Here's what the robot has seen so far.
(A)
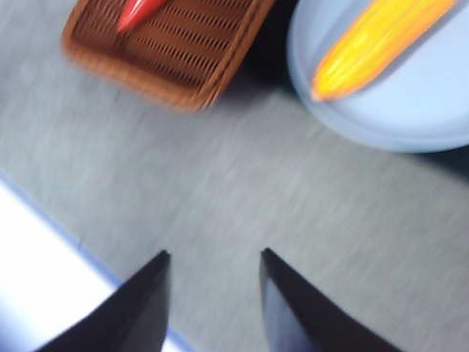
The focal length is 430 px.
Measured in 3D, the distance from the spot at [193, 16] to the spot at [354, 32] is 7 inches.
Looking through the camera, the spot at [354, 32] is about 13 inches away.
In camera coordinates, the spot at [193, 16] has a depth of 17 inches.
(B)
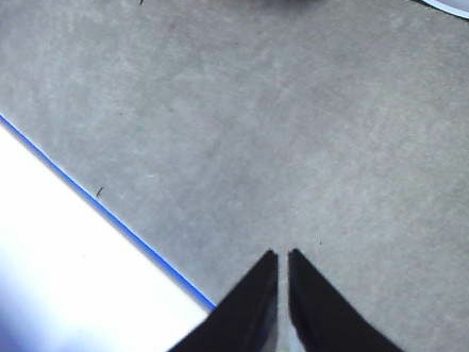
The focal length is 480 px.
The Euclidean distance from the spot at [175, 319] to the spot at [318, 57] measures 8 inches.
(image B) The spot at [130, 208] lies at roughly 14 inches from the camera.
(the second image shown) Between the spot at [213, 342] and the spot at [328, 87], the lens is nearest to the spot at [213, 342].
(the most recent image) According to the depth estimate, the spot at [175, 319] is 13 inches from the camera.
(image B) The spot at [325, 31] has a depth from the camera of 12 inches.
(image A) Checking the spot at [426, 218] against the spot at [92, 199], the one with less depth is the spot at [426, 218].
